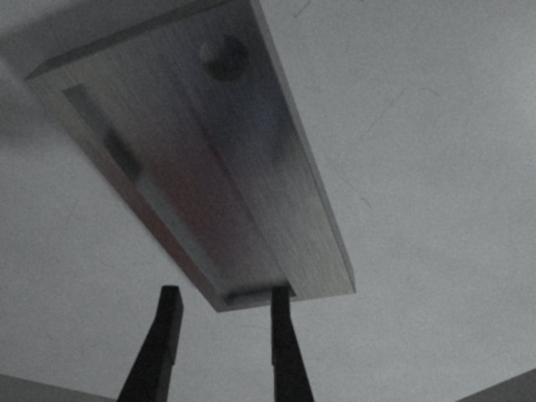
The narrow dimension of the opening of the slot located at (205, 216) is 0.038 m.
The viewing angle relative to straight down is 44 deg.
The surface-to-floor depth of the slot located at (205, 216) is 0.005 m.
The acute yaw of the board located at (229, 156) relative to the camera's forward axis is 24 deg.
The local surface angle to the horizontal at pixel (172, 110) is 0 deg.
